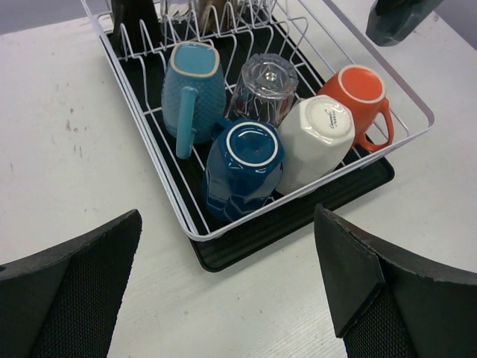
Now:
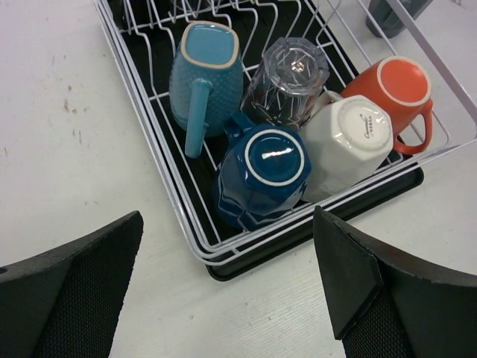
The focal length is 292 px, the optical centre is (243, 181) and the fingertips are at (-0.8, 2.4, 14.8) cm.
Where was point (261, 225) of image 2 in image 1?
[245, 214]
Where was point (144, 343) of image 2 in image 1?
[141, 340]
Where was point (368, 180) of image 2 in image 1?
[340, 170]
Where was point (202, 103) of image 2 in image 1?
[189, 108]
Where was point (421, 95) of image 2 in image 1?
[377, 94]
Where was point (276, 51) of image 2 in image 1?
[252, 65]
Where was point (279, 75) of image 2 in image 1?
[256, 84]
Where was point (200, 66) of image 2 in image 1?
[187, 76]
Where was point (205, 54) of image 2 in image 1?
[191, 66]
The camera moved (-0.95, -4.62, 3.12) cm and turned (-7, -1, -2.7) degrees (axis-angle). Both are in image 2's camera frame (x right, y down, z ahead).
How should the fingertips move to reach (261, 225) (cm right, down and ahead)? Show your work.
Same point in image 1: (245, 214)
Lens distortion: small
Corrected for the turn = (245, 214) rotated by (7, 1, 2.7) degrees = (249, 178)
Disparity in y = 178 - 225 = -47 px
Pixels from centre = 178 - 181 = -3 px
Depth = (focal length * move down - pixels from centre * move ahead) / disparity = (292 * (-4.62) - (-3) * 3.12) / (-47) = (-1349.04 - (-9.36)) / (-47) = -1339.68 / (-47) = 28.5 cm
Right of the camera = (x - centre x) * depth / focal length = (261 - 243) * 28.5 / 292 = 1.8 cm
Down from the camera = (y - centre y) * depth / focal length = (225 - 181) * 28.5 / 292 = 4.3 cm
From the fingertips = (right, down, depth) - fingertips = (1.8, 4.3, 28.5) - (-0.8, 2.4, 14.8) = (2.6, 1.9, 13.7) cm
Between the fingers? no
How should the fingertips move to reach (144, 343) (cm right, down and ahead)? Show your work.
Same point in image 1: (141, 340)
Lens distortion: small
Corrected for the turn = (141, 340) rotated by (7, 1, 2.7) degrees = (146, 291)
Disparity in y = 291 - 343 = -52 px
Pixels from centre = 291 - 181 = 110 px
Depth = (focal length * move down - pixels from centre * move ahead) / disparity = (292 * (-4.62) - 110 * 3.12) / (-52) = (-1349.04 - 343.2) / (-52) = -1692.24 / (-52) = 32.5 cm
Right of the camera: about -11.2 cm
Down from the camera: about 18.3 cm
From the fingertips = (right, down, depth) - fingertips = (-11.2, 18.3, 32.5) - (-0.8, 2.4, 14.8) = (-10.4, 15.9, 17.7) cm
Between the fingers? no
